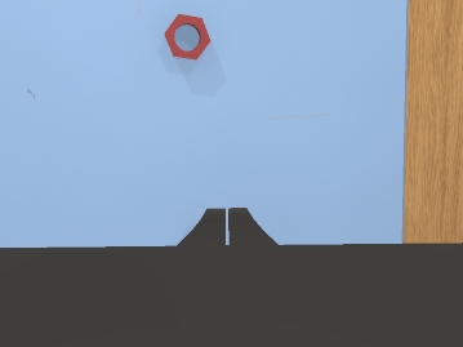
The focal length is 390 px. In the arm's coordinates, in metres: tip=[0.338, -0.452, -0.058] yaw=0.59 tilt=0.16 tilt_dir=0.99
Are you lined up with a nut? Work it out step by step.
Nut: at (201, 36)
Spot straight below the gripper: (220, 195)
Gap right in the image ~ -0.006 m
Gap up in the image ~ 0.056 m
Image right, in the arm's axes = (cos(yaw), sin(yaw)) = (cos(0.59), sin(0.59)) = (0.831, 0.556)
Image up, in the arm's axes = (-sin(yaw), cos(yaw)) = (-0.556, 0.831)
Move = gap right * image right + gap up * image up = -0.006 * (0.831, 0.556) + 0.056 * (-0.556, 0.831) = (-0.036, 0.043) m
Goal = tip + move = (0.338, -0.452) + (-0.036, 0.043) = (0.302, -0.409) m
Distance to move = sqrt((-0.036)**2 + 0.043**2) = 0.056 m
Lined up (within 0.02 m)? 0.056 >= 0.02, so no
